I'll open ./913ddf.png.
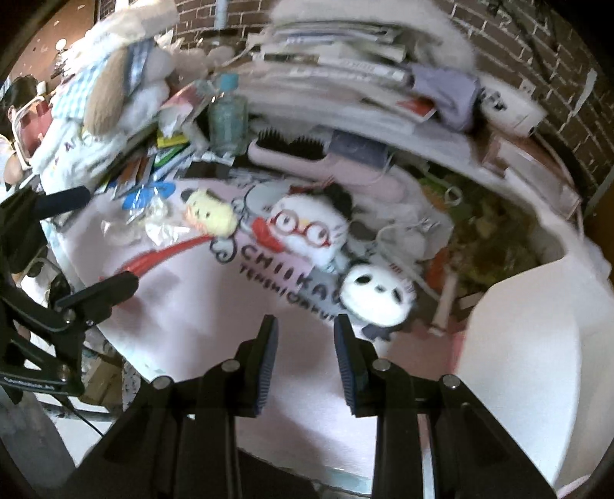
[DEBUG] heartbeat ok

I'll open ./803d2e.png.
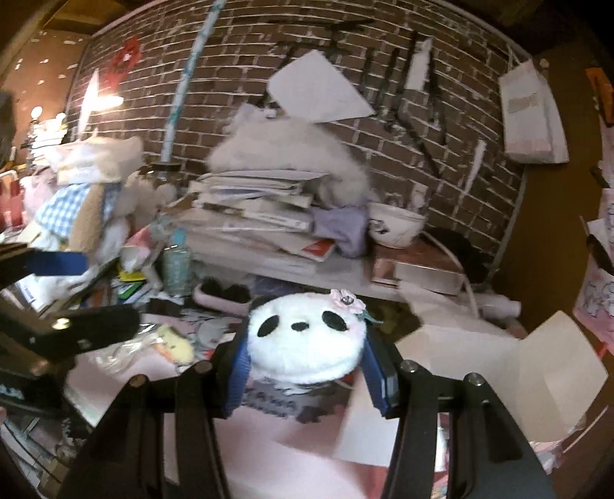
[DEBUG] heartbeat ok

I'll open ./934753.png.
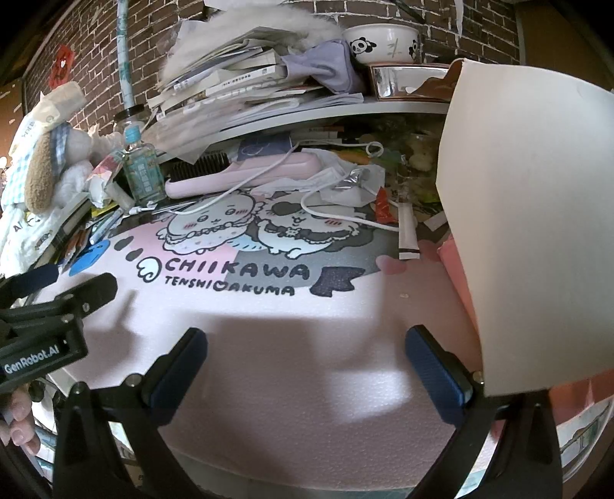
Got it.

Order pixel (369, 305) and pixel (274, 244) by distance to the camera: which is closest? Pixel (369, 305).
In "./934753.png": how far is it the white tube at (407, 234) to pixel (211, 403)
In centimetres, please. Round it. 17 cm.
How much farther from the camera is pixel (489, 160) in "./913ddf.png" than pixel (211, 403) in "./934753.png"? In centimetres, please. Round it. 10 cm.
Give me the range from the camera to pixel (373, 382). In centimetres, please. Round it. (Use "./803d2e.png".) 8 cm.
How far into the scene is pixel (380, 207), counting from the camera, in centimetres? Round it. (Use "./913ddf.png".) 25 cm.
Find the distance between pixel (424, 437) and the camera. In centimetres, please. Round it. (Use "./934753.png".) 7 cm.
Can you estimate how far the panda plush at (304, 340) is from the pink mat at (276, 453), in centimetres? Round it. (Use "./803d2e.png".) 18 cm.
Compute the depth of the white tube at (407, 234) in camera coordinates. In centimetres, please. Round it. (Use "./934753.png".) 16 cm.
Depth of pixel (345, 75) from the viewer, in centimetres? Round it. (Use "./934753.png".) 25 cm.
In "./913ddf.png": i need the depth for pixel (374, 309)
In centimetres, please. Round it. 17 cm.
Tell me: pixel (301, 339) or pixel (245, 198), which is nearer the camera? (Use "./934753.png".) Pixel (301, 339).
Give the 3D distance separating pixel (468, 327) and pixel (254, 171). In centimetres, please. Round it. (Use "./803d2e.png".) 44 cm.
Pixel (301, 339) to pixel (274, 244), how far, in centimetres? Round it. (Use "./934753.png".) 8 cm.
